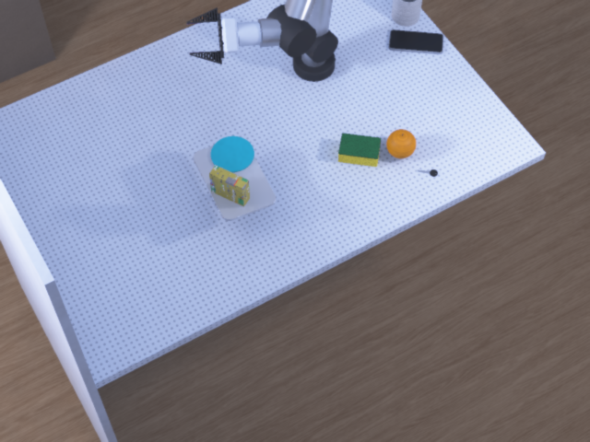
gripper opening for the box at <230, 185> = 0.1 meters
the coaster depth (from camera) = 2.6 meters
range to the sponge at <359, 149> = 2.7 meters
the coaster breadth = 0.1 meters
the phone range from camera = 2.9 meters
